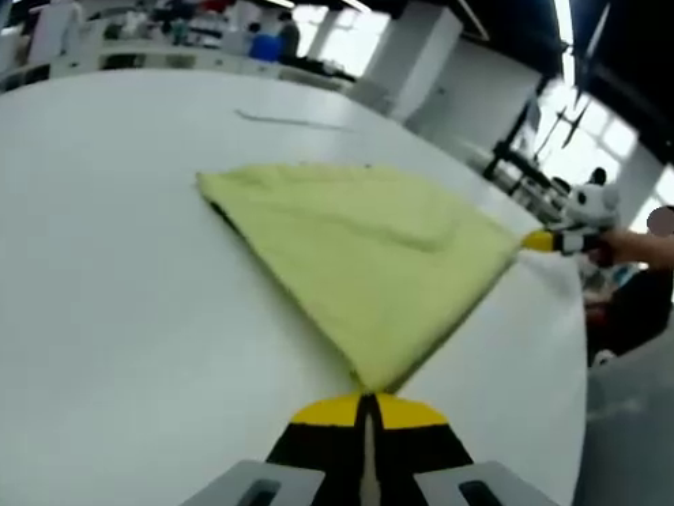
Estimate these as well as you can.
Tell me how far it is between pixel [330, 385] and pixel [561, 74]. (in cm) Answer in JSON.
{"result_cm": 533.2}
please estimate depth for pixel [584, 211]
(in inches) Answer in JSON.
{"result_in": 12.5}
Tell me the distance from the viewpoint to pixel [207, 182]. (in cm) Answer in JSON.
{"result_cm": 21.0}
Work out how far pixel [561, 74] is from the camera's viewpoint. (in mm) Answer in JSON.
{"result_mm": 2866}
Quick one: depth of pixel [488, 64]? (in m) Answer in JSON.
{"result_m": 3.646}
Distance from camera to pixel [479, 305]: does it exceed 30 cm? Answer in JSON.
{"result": false}
